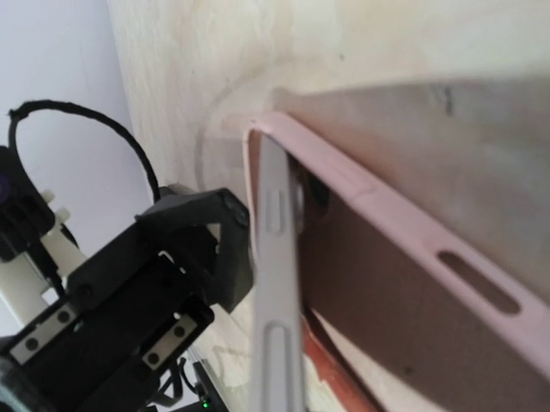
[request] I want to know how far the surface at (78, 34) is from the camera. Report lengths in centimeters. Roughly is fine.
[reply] 57 centimeters
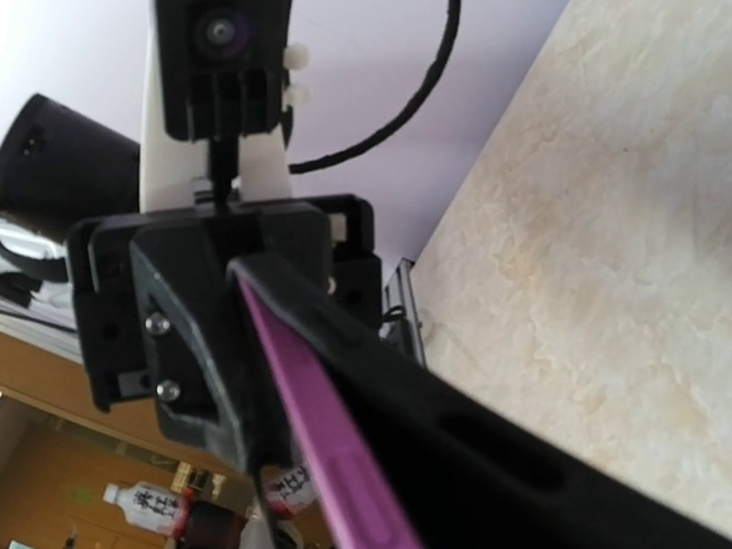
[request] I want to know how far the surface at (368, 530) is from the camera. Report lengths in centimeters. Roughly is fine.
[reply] 6 centimeters
